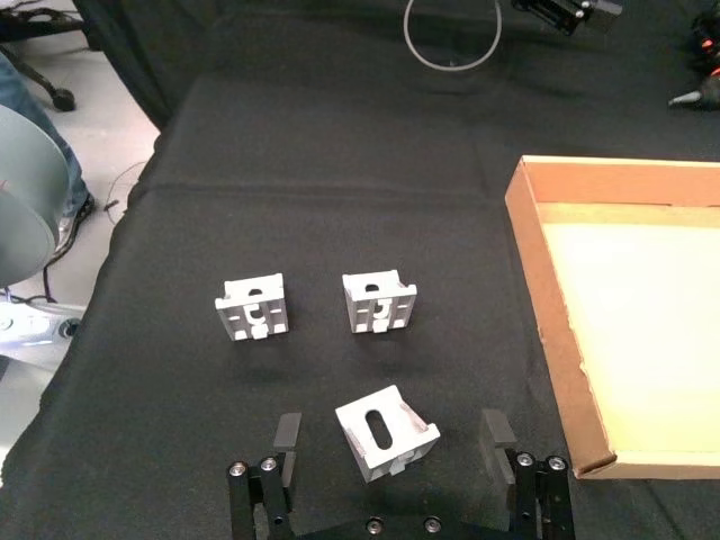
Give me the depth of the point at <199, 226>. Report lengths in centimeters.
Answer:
Around 31 centimeters
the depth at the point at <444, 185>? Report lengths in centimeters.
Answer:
Around 34 centimeters
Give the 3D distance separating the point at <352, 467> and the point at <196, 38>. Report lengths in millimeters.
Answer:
Around 1060 millimeters
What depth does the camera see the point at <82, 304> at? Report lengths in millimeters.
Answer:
Around 1037 millimeters
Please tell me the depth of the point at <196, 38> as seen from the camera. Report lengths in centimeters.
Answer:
Around 100 centimeters
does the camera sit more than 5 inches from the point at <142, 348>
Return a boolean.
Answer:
True
